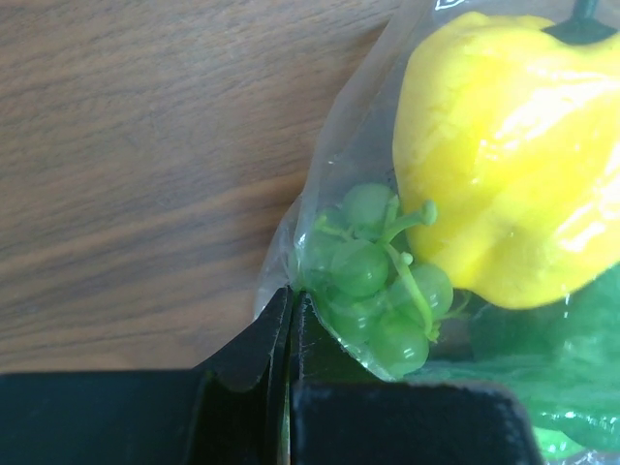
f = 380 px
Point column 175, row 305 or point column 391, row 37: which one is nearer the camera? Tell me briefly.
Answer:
Point column 391, row 37, by the look of it.
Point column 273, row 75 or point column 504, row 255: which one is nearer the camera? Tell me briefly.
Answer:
Point column 504, row 255, by the look of it.
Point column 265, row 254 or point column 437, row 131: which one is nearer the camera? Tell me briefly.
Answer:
Point column 437, row 131, by the look of it.
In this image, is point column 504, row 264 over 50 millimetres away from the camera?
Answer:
Yes.
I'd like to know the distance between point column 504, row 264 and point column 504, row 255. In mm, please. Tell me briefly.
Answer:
I get 4 millimetres.
